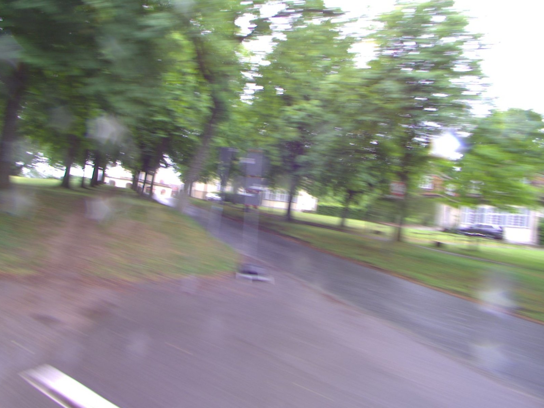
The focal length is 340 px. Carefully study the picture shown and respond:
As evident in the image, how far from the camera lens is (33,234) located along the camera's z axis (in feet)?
21.8

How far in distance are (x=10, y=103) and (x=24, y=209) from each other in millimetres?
3179

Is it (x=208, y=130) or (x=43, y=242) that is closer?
(x=43, y=242)

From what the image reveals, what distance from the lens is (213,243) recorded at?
9930 millimetres

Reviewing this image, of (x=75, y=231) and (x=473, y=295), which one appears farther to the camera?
(x=473, y=295)

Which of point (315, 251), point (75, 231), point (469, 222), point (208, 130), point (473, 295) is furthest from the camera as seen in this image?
point (469, 222)

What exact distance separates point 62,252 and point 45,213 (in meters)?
1.87

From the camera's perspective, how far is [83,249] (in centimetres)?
673

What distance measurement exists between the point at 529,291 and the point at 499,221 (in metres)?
33.6

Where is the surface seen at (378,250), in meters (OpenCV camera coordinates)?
(4.54, 1.93, 14.60)

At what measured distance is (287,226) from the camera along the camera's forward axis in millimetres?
21766

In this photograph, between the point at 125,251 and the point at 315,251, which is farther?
the point at 315,251

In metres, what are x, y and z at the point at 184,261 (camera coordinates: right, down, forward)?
(-2.00, 1.28, 7.54)

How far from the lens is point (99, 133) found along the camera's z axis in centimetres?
1352

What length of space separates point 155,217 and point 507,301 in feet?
31.8

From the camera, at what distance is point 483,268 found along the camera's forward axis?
11.0 meters

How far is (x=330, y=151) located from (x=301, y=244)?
5092mm

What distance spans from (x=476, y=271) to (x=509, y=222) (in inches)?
1269

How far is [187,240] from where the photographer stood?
8.72 meters

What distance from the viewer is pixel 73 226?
751cm

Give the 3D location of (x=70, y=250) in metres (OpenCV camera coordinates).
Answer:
(-4.10, 0.91, 6.57)

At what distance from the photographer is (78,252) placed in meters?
6.56

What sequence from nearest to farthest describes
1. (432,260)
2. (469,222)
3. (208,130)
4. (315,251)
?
(208,130) < (432,260) < (315,251) < (469,222)
